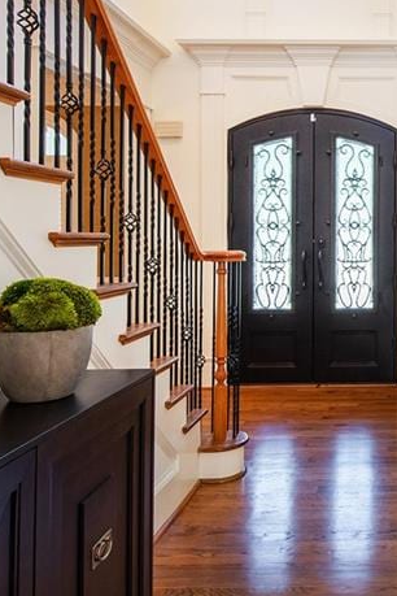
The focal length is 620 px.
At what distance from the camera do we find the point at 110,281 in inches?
103

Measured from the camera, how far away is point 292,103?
17.5 ft

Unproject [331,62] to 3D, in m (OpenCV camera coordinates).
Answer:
(1.16, -2.05, 5.25)

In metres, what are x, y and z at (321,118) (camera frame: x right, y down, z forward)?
(1.08, -1.57, 5.33)

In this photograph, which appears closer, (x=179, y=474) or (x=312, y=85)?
(x=179, y=474)

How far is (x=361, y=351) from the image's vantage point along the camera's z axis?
5.54m

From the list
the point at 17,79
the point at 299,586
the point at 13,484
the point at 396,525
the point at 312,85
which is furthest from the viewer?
the point at 312,85

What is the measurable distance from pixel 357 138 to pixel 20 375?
180 inches

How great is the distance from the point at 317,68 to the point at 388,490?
11.7ft

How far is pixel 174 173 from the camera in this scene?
541 centimetres

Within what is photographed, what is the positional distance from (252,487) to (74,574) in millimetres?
2040

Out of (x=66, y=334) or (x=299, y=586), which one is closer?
(x=66, y=334)

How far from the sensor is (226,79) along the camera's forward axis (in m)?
5.32

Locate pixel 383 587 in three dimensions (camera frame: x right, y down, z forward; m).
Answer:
(0.69, 1.07, 2.42)

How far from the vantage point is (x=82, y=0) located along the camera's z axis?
208 centimetres

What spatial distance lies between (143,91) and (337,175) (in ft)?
6.06

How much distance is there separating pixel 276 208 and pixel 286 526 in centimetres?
312

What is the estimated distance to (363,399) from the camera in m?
5.08

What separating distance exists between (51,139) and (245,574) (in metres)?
4.02

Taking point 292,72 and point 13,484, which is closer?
point 13,484

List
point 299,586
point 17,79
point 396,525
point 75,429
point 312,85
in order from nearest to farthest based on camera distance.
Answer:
point 75,429 → point 299,586 → point 396,525 → point 17,79 → point 312,85

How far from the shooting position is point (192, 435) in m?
3.29

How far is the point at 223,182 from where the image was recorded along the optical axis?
5406mm
